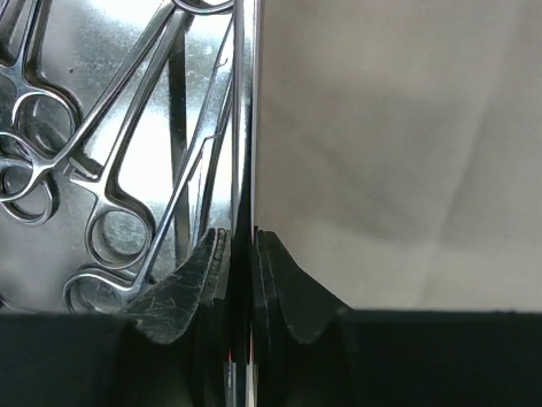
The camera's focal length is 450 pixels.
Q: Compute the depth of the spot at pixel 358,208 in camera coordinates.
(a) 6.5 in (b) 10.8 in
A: a
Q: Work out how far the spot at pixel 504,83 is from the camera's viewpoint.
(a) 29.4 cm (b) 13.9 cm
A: b
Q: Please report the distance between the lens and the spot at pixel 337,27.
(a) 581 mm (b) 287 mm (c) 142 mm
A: c
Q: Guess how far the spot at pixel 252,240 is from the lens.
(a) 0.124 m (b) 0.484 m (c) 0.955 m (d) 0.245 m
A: a
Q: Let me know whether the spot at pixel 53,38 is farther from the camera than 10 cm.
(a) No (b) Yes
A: b
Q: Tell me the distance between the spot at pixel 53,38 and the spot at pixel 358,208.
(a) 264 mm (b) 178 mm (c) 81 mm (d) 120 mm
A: d
